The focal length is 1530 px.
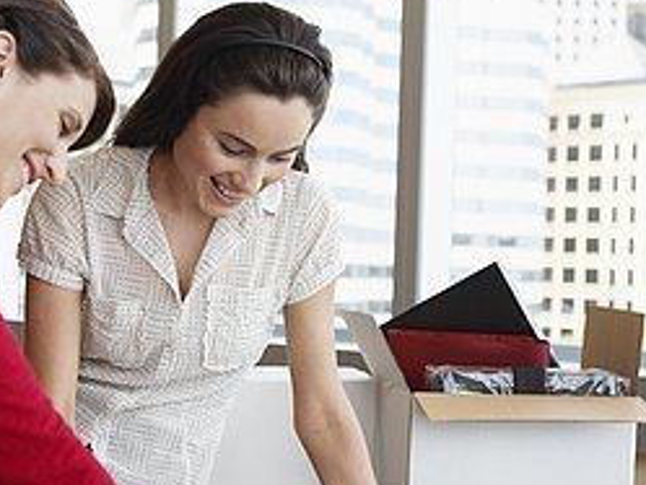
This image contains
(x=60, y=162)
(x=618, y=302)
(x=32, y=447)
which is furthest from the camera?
(x=618, y=302)

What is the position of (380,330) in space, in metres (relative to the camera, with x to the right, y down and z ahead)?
(0.12, 0.18, 3.11)

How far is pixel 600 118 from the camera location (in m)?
4.79

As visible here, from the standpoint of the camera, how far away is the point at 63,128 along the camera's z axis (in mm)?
1389

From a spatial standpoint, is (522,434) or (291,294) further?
(522,434)

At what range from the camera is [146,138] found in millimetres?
2019

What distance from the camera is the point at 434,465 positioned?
9.53ft

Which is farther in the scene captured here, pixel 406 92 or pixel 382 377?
pixel 406 92

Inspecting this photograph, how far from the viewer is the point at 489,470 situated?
2.92 meters

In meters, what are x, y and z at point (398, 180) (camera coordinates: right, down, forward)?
(0.25, -0.21, 5.10)

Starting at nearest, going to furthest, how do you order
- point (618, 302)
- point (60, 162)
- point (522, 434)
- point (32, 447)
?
1. point (32, 447)
2. point (60, 162)
3. point (522, 434)
4. point (618, 302)

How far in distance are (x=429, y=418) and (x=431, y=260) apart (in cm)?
228

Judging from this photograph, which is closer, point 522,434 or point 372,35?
point 522,434

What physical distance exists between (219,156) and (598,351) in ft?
5.11

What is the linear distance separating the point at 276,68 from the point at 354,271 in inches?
143

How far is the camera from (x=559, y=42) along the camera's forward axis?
4938 mm

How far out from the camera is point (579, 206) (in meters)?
4.81

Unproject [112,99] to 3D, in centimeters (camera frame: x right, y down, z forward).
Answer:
(-20, -14, 146)

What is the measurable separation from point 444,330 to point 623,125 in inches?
73.9

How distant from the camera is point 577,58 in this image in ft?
16.0

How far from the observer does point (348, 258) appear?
5449mm

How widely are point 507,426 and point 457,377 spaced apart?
133 mm

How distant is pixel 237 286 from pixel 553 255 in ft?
9.69
